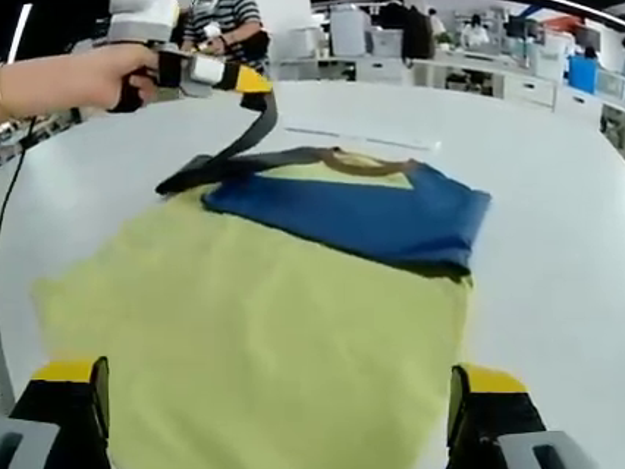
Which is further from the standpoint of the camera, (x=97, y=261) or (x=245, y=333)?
(x=97, y=261)

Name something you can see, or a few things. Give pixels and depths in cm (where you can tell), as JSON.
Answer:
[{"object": "dark sleeve", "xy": [234, 151]}, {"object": "wide yellow-green cloth", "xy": [261, 355], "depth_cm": 18.1}, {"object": "striped shirt", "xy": [217, 3]}, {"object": "blue garment", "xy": [355, 214], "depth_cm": 30.0}]

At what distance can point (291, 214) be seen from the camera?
12.16 inches

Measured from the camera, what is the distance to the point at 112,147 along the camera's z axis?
0.676 metres

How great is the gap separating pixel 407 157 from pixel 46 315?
19.30 inches

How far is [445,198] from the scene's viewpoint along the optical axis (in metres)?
0.312

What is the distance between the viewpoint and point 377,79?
2.227 m

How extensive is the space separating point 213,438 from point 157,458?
0.035m

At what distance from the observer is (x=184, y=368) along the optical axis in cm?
17.2

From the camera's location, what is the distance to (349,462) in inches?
4.77

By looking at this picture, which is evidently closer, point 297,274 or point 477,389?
point 477,389

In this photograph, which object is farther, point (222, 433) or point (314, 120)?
point (314, 120)

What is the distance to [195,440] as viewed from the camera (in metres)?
0.132

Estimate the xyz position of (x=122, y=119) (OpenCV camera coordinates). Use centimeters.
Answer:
(-76.6, -47.1, 103.4)

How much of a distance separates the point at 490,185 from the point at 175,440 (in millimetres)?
413

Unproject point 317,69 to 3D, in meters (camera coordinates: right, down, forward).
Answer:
(0.090, -1.644, 2.805)

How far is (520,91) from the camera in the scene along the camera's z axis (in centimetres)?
164.4

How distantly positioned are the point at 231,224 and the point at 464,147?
39.3 centimetres
